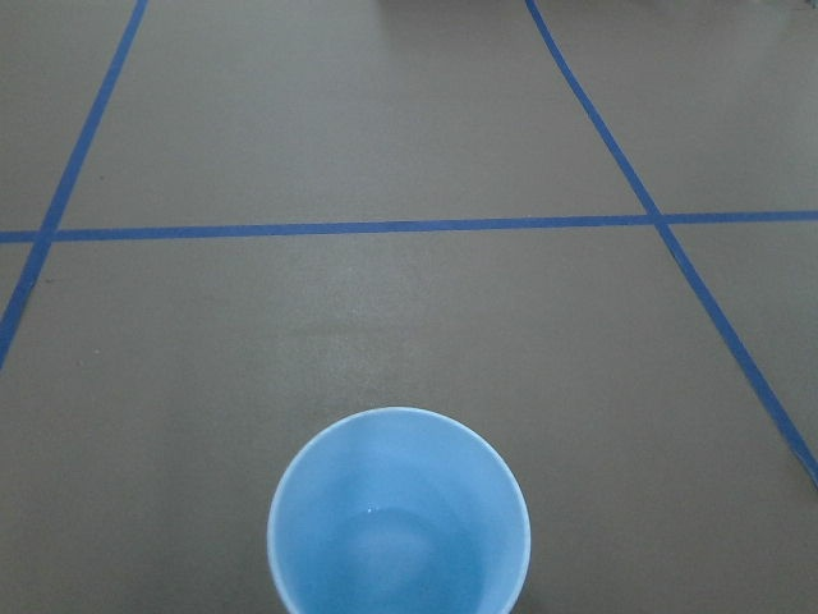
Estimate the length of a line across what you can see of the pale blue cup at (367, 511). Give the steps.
Actual size: about 8.3 cm
Endpoints: (271, 511), (525, 511)
Apparent size = 525 - 271 = 254 px
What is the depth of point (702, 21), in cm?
66.5
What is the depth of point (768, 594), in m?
0.239
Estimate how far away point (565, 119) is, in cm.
49.1
